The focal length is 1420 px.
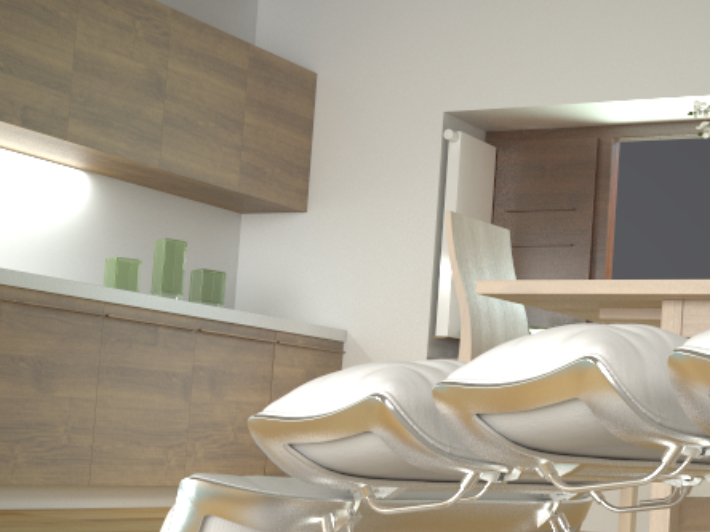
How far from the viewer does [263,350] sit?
234 inches

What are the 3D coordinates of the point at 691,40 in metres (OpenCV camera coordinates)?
(1.37, -0.91, 5.73)

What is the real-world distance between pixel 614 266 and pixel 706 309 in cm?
284

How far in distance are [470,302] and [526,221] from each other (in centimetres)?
234

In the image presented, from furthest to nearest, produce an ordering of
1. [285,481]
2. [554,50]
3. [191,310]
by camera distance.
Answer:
[554,50] > [191,310] > [285,481]

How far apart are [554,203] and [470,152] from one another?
0.44 m

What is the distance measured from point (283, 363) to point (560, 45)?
5.89 feet

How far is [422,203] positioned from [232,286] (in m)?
1.08

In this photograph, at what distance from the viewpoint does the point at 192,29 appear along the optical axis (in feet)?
19.7

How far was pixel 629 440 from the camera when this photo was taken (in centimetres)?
87

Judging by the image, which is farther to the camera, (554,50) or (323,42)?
(323,42)

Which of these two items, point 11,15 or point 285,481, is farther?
point 11,15

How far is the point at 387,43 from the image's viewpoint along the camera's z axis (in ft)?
21.5

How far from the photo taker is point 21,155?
5.72 metres

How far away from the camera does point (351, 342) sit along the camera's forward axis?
6432 millimetres

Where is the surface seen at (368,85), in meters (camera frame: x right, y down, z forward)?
(0.07, -0.83, 6.57)

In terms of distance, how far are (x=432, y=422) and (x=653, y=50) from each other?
5.11m

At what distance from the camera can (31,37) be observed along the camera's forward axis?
17.2 ft

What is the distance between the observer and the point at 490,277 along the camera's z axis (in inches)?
170

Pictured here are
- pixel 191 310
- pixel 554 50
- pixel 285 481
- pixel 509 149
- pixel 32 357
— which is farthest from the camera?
pixel 509 149

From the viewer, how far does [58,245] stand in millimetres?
5875

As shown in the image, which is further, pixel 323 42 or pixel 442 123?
pixel 323 42

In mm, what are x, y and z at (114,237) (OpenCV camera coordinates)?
(-1018, -118, 6145)
